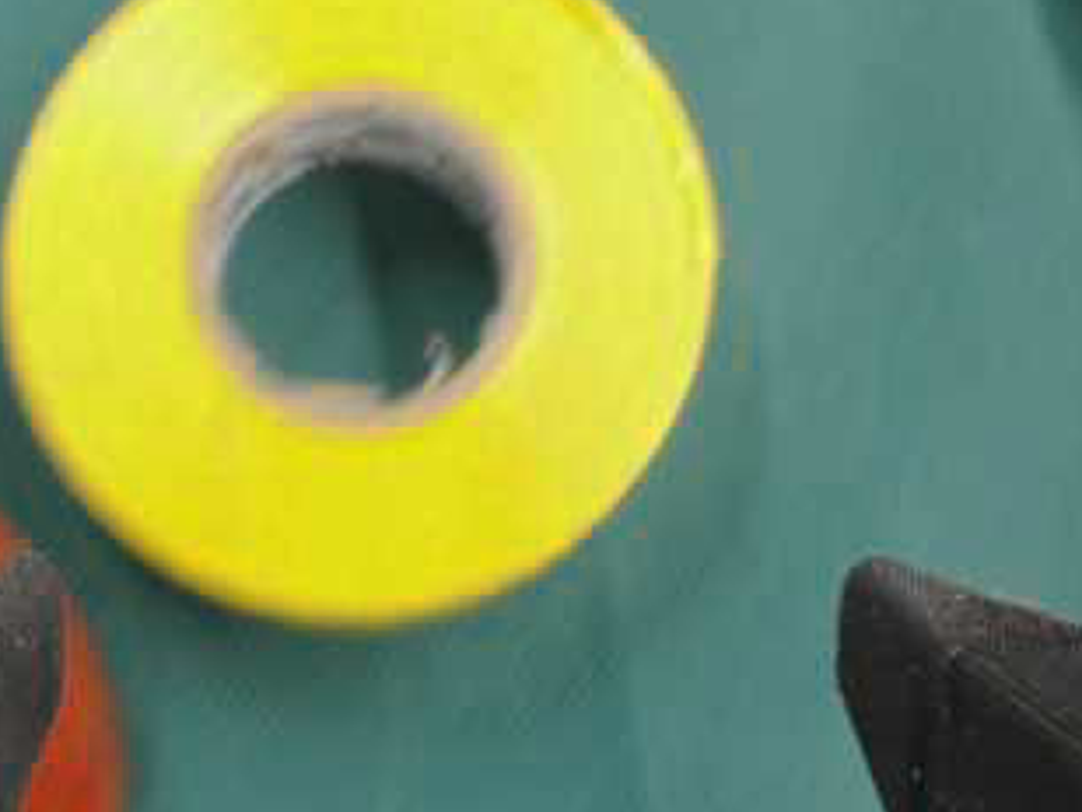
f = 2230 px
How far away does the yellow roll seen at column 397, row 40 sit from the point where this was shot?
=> approx. 23.5 centimeters
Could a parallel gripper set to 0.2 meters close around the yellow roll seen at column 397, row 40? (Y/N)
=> Y
